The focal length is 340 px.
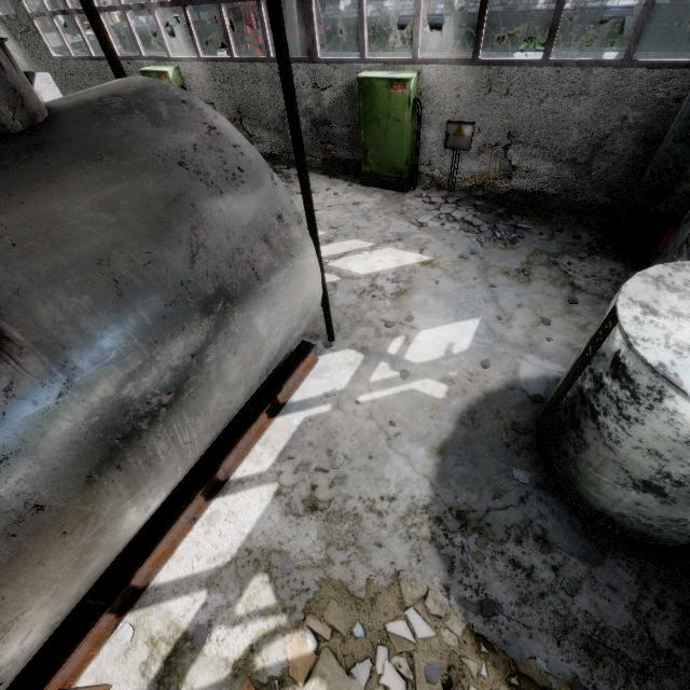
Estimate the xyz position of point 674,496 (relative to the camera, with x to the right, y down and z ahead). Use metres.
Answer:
(2.81, 1.29, 2.95)

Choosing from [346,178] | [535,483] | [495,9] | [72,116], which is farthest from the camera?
[495,9]

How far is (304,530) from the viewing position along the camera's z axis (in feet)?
13.2

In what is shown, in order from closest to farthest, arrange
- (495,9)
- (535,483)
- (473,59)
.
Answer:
(535,483) < (473,59) < (495,9)

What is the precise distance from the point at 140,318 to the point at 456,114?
838cm

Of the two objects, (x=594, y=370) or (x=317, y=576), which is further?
(x=317, y=576)

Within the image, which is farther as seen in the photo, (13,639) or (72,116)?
(72,116)

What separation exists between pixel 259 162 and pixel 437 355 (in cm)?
373

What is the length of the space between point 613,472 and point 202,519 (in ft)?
14.7

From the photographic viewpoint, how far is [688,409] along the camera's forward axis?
2.44 meters

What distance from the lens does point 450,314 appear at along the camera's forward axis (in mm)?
6117

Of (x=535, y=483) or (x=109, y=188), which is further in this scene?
(x=535, y=483)

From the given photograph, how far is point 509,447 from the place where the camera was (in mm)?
4449

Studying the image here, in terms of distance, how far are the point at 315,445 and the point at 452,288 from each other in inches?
155

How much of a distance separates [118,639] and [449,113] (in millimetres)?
10494

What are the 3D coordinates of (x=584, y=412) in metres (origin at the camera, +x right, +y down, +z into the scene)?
(2.35, 0.66, 3.38)

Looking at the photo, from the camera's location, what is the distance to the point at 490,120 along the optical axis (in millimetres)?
7613

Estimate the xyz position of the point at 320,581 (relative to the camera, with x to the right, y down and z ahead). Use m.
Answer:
(-0.26, 2.51, 3.66)

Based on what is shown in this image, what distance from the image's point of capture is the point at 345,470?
4438 millimetres

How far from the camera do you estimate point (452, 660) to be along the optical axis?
3.18 meters

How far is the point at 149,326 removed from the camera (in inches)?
101

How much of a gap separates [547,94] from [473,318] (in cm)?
493

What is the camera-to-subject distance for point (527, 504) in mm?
4000
